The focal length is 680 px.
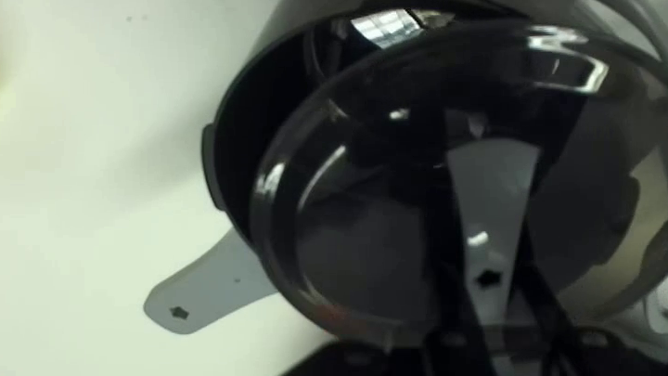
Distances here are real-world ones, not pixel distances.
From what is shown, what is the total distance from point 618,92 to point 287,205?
0.081 m

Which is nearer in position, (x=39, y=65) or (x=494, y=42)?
(x=494, y=42)

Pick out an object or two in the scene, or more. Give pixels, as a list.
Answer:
- dark see-through lid (353, 231)

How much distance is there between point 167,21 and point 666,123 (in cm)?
18.1

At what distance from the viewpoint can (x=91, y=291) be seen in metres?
0.378

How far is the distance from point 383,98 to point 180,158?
17.2 centimetres

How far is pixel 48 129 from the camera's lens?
0.996 ft

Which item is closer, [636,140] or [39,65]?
[636,140]

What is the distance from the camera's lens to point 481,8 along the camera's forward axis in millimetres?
149

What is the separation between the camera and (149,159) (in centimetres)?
30.8

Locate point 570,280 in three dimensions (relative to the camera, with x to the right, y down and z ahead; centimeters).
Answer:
(6.4, 2.5, 18.1)

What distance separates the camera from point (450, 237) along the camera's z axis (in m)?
0.170

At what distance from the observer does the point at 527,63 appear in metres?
0.144

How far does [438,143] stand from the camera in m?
0.157

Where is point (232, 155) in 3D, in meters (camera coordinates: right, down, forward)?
(-0.028, -0.009, 0.193)

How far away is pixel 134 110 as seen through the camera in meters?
0.290

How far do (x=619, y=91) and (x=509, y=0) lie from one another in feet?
0.101

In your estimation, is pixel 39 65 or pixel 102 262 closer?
pixel 39 65
